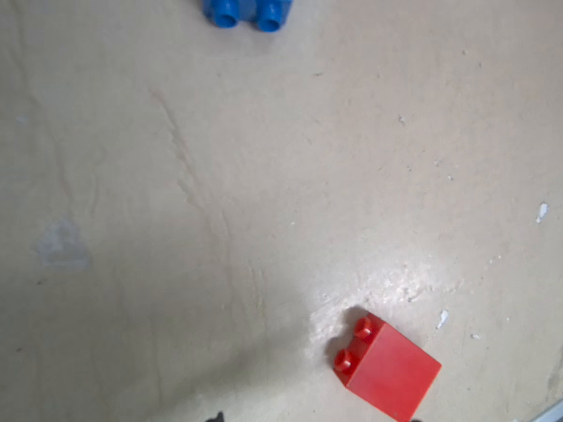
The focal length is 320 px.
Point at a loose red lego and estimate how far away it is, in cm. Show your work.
Position in the image: (387, 372)
Opposite edges: (348, 344), (425, 394)
Size in pixels = √((425 − 348)² + (394 − 344)²) = 92 px
Actual size ≈ 4.1 cm
Depth = focal length × actual size / size in pixels = 320 × 4.1 / 92 = 14.3 cm
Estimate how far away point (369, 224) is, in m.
0.148
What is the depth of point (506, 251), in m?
0.171
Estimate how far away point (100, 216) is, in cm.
11.9
